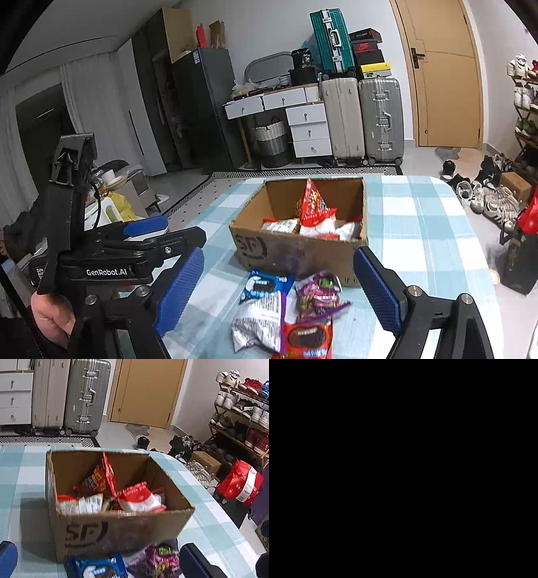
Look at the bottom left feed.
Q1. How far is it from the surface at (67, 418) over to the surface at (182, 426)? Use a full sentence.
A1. The estimated distance from the surface at (182, 426) to the surface at (67, 418) is 157cm.

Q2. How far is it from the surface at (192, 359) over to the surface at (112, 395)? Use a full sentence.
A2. The estimated distance from the surface at (112, 395) to the surface at (192, 359) is 125cm.

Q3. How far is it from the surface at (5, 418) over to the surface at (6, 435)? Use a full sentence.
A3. The estimated distance from the surface at (6, 435) to the surface at (5, 418) is 16cm.

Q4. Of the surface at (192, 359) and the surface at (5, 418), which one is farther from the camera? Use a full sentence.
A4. Measured from the camera, the farther of the surface at (5, 418) and the surface at (192, 359) is the surface at (192, 359).

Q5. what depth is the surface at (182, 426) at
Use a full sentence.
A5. Along the camera's viewing axis, the surface at (182, 426) is 259cm out.

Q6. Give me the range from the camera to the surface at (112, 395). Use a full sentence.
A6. Measured from the camera, the surface at (112, 395) is 219cm away.

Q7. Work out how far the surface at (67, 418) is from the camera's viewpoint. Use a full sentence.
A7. The surface at (67, 418) sits 164cm from the camera.

